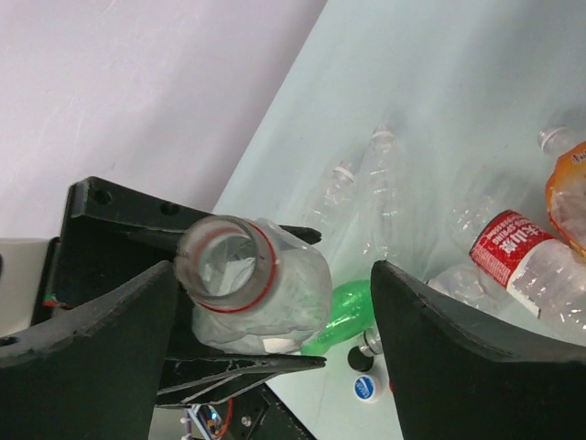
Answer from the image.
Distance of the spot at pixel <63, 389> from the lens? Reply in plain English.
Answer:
The spot at pixel <63, 389> lies at roughly 0.070 m from the camera.
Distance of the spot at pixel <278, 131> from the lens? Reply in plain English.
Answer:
The spot at pixel <278, 131> lies at roughly 0.756 m from the camera.
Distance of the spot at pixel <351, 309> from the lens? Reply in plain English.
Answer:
The spot at pixel <351, 309> lies at roughly 0.472 m from the camera.
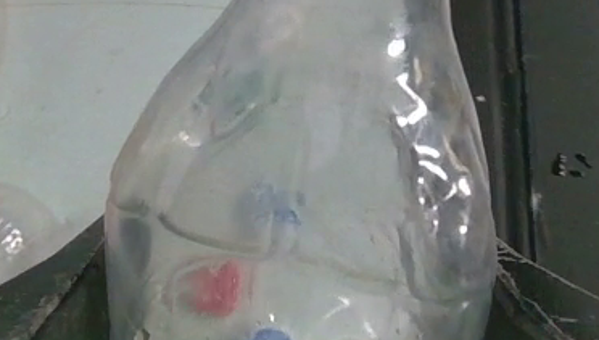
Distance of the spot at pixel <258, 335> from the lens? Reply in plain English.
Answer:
The spot at pixel <258, 335> lies at roughly 0.091 m from the camera.
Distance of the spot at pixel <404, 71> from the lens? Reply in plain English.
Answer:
The spot at pixel <404, 71> lies at roughly 0.089 m from the camera.
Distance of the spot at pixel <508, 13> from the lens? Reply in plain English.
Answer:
The spot at pixel <508, 13> lies at roughly 0.435 m from the camera.
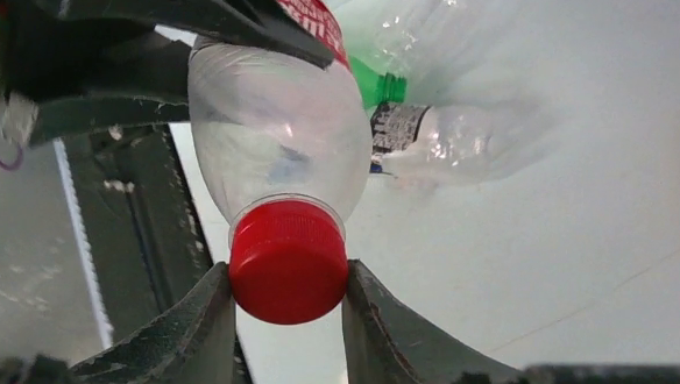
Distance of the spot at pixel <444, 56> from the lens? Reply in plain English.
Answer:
The spot at pixel <444, 56> lies at roughly 0.460 m from the camera.
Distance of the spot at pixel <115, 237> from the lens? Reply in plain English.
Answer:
The spot at pixel <115, 237> lies at roughly 0.486 m from the camera.
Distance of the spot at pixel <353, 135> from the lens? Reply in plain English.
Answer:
The spot at pixel <353, 135> lies at roughly 0.180 m from the camera.
